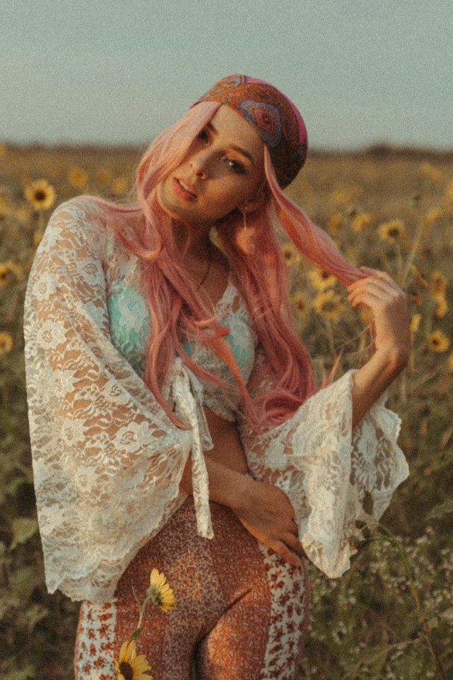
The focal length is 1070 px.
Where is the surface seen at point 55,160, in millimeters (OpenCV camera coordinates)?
(-2120, -2220, 13123)

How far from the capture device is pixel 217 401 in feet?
6.53

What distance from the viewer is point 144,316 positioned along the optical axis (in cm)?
188

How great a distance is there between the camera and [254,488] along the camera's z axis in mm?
1839

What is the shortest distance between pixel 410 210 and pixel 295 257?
495 cm

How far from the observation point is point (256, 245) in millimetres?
2130

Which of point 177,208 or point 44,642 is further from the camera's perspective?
point 44,642

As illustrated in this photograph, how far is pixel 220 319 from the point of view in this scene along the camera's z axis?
203 cm

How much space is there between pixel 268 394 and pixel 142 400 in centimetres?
35

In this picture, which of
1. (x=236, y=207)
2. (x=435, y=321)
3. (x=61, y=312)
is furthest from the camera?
(x=435, y=321)

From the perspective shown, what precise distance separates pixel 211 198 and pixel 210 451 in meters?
0.46

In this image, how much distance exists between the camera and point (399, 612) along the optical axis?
102 inches

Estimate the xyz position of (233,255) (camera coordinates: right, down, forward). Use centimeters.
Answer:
(1, -17, 215)

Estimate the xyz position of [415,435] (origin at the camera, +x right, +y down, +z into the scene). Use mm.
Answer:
(610, 305, 3453)

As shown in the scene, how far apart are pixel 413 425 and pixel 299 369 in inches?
55.9

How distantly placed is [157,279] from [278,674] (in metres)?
0.74

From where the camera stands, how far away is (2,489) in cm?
310

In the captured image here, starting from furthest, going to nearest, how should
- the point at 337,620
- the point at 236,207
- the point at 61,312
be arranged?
1. the point at 337,620
2. the point at 236,207
3. the point at 61,312

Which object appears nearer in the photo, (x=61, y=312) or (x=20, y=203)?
(x=61, y=312)

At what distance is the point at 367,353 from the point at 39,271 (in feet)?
4.62

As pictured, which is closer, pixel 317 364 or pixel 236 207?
pixel 236 207

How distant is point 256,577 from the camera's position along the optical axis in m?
1.88

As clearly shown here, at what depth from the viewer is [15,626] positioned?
2774 mm
